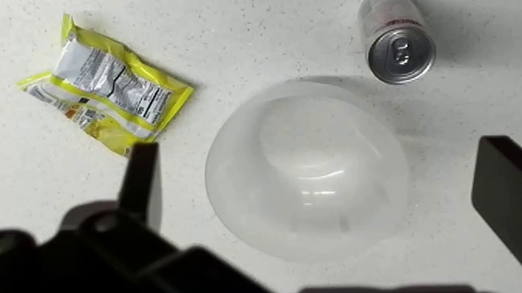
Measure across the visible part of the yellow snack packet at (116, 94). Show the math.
Actual span ≈ 13.2 cm
Edges: (60, 56), (164, 127)
Span in the image = √((164 − 60)² + (127 − 56)²) = 126 px
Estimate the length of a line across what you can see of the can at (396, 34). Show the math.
Actual span ≈ 5.2 cm
Edges: (365, 48), (424, 22)
Span in the image = √((424 − 365)² + (48 − 22)²) = 64 px
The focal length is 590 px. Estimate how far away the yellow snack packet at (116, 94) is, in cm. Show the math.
Depth = focal length × actual span ÷ span in the image = 590 × 13.2 ÷ 126 = 61.8 cm
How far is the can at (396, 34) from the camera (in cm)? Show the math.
Depth = focal length × actual span ÷ span in the image = 590 × 5.2 ÷ 64 = 47.9 cm
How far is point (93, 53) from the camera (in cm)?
59.4
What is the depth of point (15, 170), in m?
0.732
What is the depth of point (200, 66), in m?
0.628
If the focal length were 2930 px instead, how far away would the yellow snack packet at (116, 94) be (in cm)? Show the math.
Depth = focal length × actual span ÷ span in the image = 2930 × 13.2 ÷ 126 = 307.0 cm
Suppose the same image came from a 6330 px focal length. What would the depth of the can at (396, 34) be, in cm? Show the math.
Depth = focal length × actual span ÷ span in the image = 6330 × 5.2 ÷ 64 = 514.3 cm
